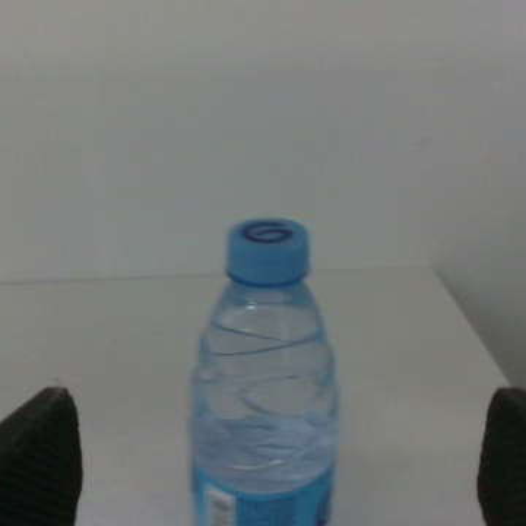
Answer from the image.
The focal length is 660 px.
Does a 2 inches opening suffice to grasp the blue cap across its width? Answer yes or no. Yes
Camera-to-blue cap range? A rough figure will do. That's 10 inches.
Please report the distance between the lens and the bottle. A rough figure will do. The camera is 11 inches from the bottle.
